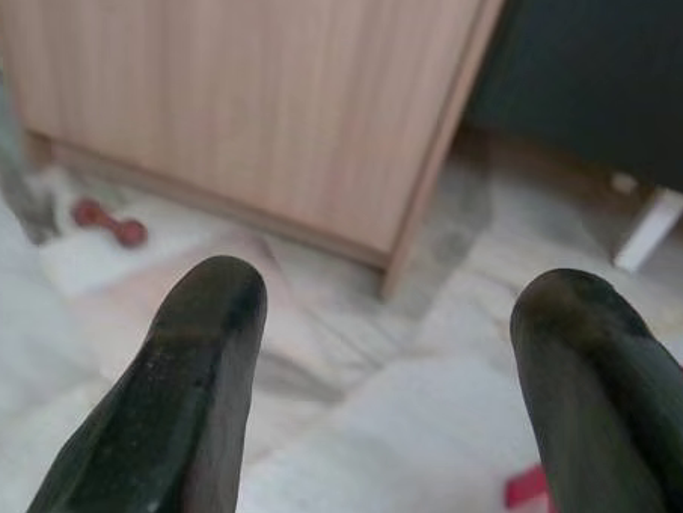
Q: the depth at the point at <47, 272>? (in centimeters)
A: It's 81.5 centimeters away.
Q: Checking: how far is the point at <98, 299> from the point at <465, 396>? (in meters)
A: My estimate is 0.500 meters.
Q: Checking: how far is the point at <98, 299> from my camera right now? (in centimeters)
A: Its depth is about 80.1 centimeters.
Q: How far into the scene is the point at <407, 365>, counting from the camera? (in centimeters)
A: About 82.7 centimeters.
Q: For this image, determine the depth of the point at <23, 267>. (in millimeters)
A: That's 814 millimeters.
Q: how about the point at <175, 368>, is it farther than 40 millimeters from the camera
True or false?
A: true
